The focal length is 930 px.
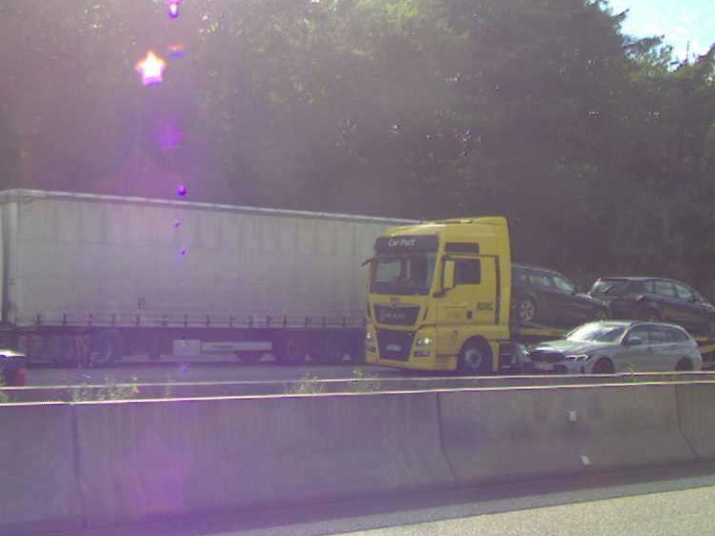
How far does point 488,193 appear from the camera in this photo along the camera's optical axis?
6716 cm

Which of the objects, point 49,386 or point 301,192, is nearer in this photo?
point 49,386

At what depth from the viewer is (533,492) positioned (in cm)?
802

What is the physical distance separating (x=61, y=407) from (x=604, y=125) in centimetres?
6001

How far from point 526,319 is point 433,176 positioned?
96.7ft

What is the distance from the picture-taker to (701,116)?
74.7m

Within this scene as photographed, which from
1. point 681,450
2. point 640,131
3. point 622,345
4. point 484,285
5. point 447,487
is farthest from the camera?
point 640,131

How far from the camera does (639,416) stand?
34.0ft

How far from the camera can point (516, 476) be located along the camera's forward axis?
28.4 ft

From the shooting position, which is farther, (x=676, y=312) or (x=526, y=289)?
(x=676, y=312)

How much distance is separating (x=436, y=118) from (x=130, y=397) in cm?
5008

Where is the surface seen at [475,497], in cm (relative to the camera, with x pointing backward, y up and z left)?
(-767, -176, -90)

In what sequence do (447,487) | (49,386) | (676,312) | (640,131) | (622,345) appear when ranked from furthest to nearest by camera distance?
(640,131) > (676,312) > (622,345) > (447,487) > (49,386)

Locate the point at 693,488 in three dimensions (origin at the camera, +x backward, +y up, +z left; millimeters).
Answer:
(-8725, -1849, -2847)

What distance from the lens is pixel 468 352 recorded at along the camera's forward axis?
23282 mm

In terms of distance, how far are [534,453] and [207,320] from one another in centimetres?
1560

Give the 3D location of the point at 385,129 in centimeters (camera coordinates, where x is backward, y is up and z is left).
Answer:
(-5182, 711, -129)

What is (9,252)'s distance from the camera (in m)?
20.2

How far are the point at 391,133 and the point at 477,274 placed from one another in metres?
29.8

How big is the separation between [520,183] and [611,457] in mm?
52370

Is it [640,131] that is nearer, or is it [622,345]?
[622,345]

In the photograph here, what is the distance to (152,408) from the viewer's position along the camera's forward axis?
6.63 metres

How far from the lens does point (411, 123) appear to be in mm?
53454
